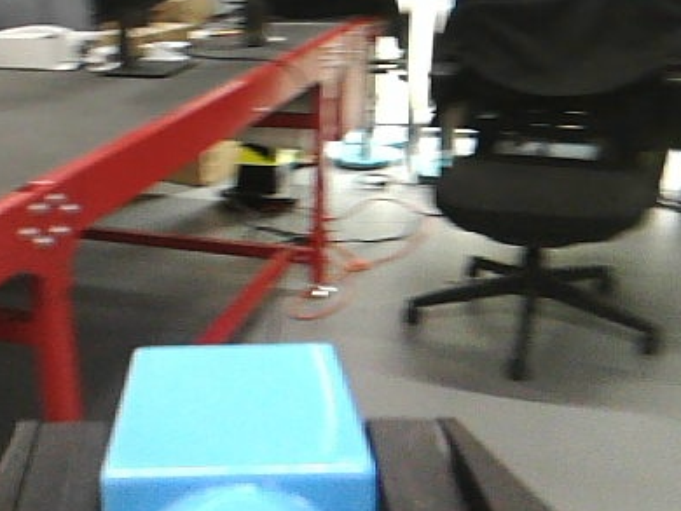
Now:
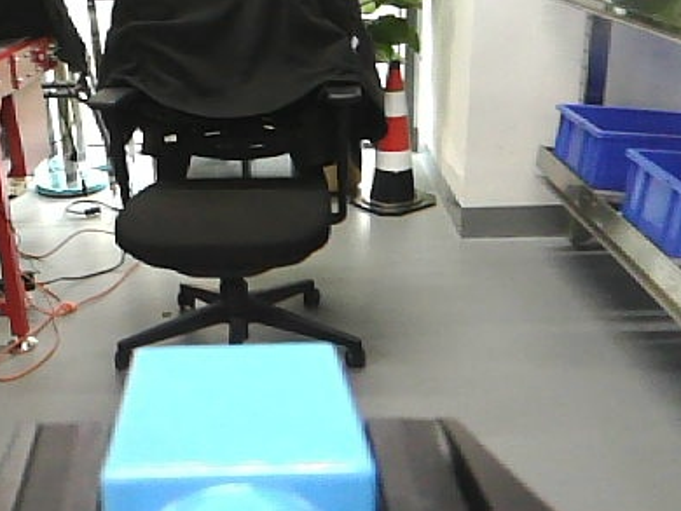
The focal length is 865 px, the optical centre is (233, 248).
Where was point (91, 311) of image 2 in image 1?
[381, 270]
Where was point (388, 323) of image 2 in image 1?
out of view
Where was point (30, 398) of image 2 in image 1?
[322, 337]
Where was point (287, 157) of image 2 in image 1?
[603, 141]
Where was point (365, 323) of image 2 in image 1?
[663, 313]
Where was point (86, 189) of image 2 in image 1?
[377, 163]
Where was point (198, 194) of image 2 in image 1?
[515, 167]
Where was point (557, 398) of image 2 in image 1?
out of view
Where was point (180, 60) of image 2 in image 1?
[511, 39]
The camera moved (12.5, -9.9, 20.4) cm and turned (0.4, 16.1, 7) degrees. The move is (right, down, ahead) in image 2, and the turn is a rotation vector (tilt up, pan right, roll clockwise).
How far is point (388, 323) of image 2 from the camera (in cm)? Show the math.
In image 1: out of view, so can't triangulate
Estimated depth ≈ 226.3 cm
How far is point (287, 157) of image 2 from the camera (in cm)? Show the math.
In image 1: (603, 141)
Lens distortion: small
Without the rotation = (603, 141) rotated by (-0.4, -16.1, -7) degrees = (327, 128)
Parallax in x = 327 − 287 = 40 px
Pixels from centre = 327 − 233 = 94 px
Depth = (focal length × move right − pixels from centre × move ahead) ÷ parallax = (865 × 12.5 − 94 × 20.4) ÷ 40 = (10812.5 − 1917.6) ÷ 40 = 8894.9 ÷ 40 = 222.4 cm
